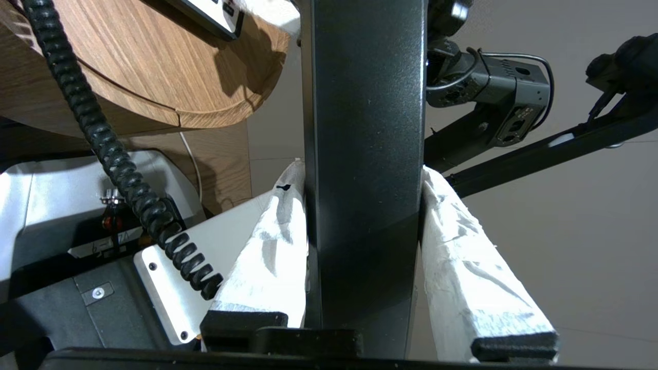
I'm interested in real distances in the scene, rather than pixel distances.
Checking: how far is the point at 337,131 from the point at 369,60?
That's roughly 22 millimeters.

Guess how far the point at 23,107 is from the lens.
Around 262 millimeters.

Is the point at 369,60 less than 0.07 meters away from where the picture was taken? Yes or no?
No.

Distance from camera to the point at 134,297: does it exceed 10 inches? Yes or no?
Yes.

